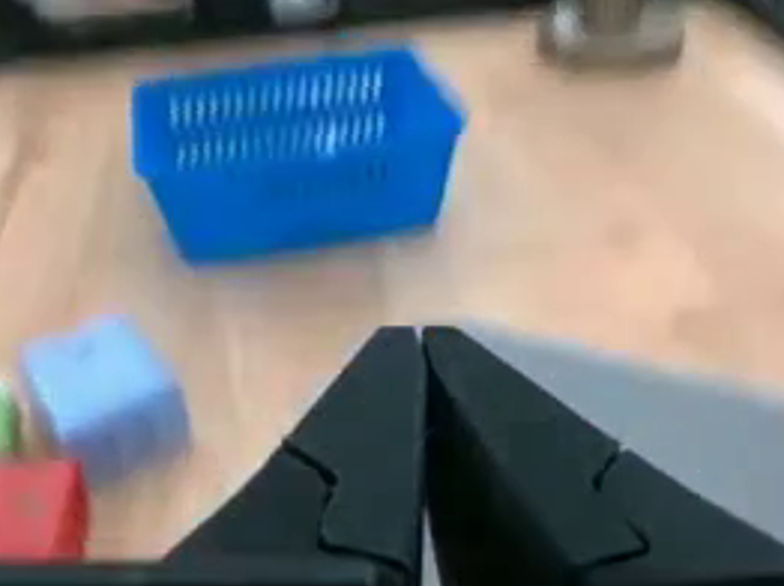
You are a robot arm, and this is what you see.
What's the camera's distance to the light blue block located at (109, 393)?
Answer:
About 0.338 m.
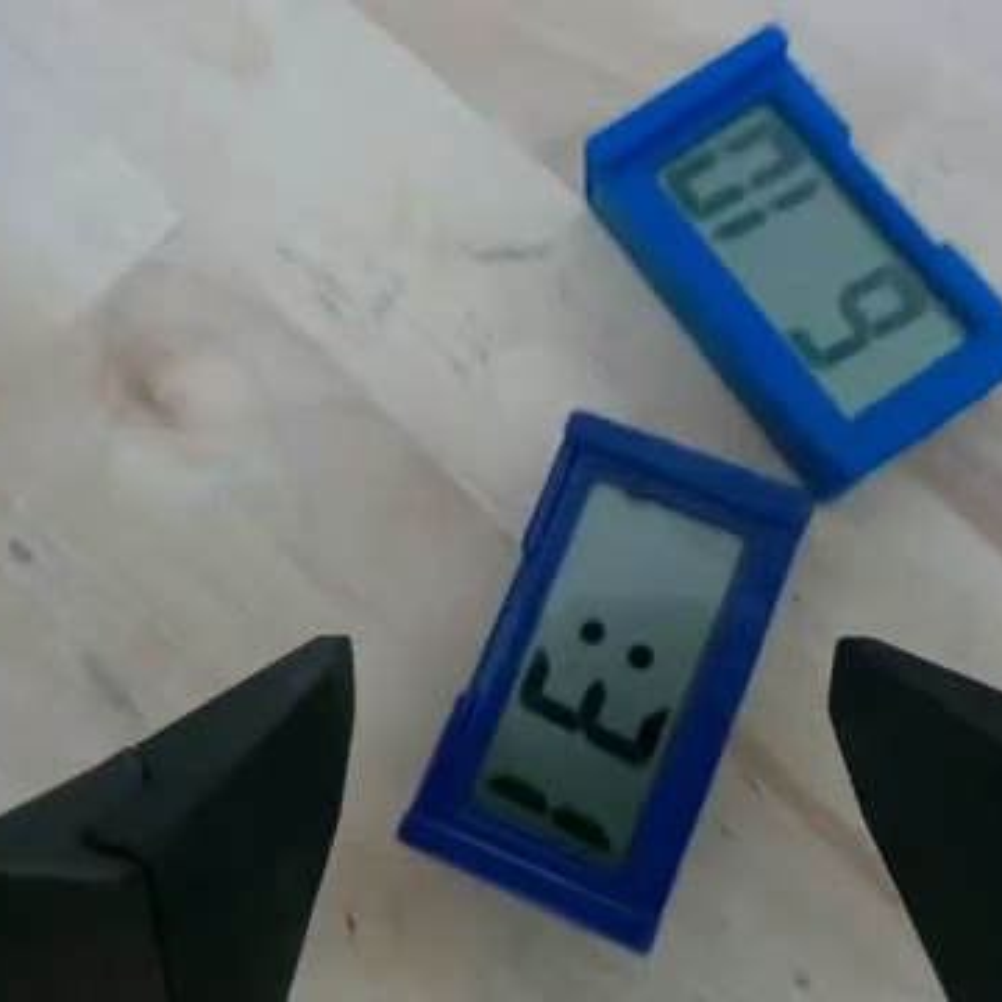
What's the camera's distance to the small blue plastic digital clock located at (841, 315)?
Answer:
About 0.125 m.
